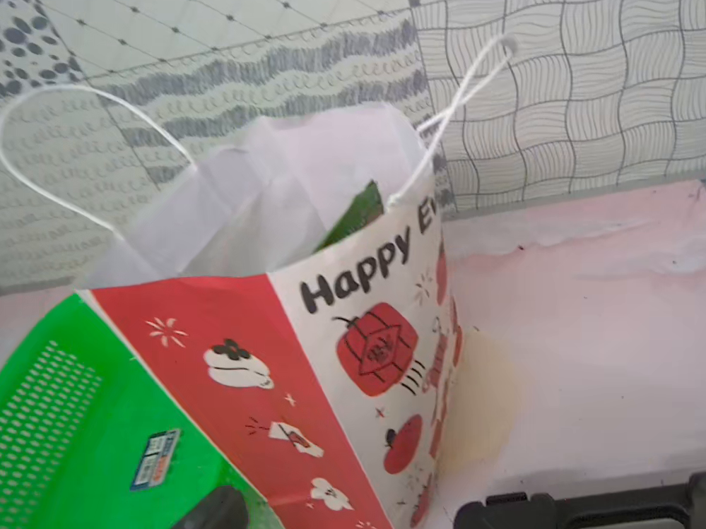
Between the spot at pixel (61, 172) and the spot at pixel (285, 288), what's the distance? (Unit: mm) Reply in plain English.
It comes to 652 mm.
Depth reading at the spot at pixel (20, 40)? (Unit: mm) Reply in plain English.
The spot at pixel (20, 40) sits about 649 mm away.
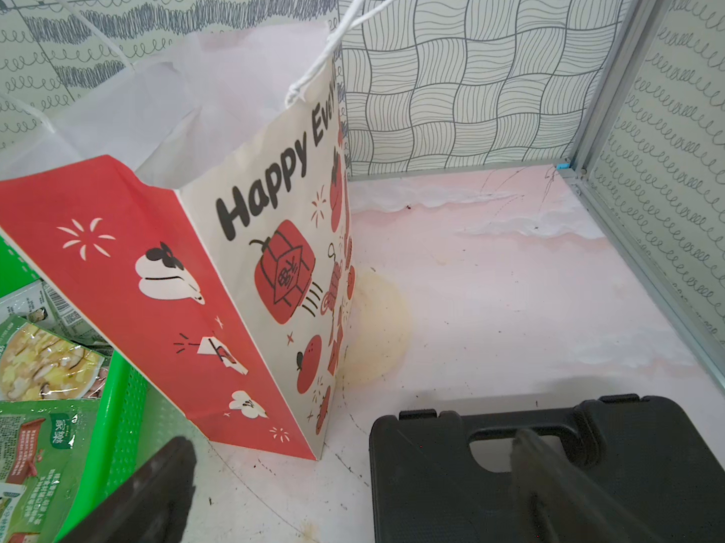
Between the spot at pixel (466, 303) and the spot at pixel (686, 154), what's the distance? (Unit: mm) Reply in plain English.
It comes to 320 mm.
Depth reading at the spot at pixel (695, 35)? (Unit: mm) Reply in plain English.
The spot at pixel (695, 35) sits about 395 mm away.
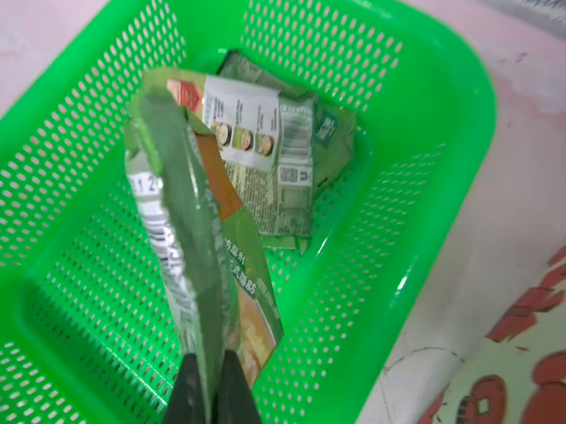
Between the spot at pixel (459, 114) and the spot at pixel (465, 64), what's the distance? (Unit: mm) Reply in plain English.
It comes to 30 mm.
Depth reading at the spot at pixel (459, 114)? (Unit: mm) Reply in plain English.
The spot at pixel (459, 114) sits about 247 mm away.
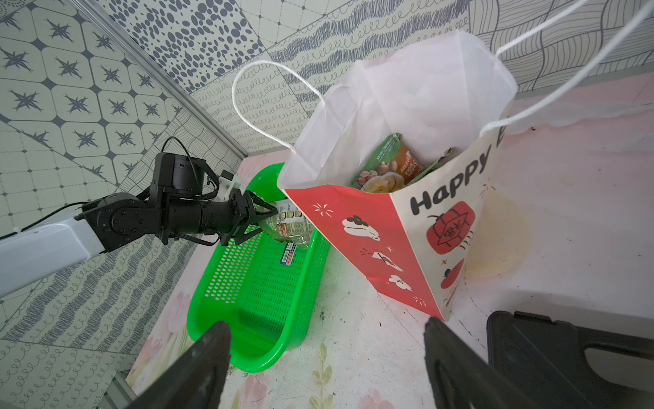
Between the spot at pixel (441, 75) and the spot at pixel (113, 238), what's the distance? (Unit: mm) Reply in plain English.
It comes to 455 mm.
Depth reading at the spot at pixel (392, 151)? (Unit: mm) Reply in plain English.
The spot at pixel (392, 151) sits about 344 mm away.
